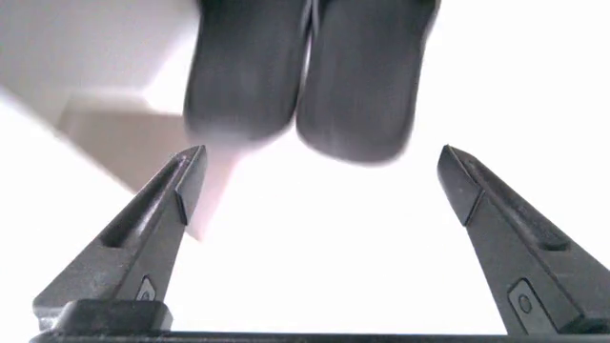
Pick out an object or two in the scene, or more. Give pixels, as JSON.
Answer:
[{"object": "slippers", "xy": [315, 66]}]

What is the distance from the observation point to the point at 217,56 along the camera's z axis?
22.8cm
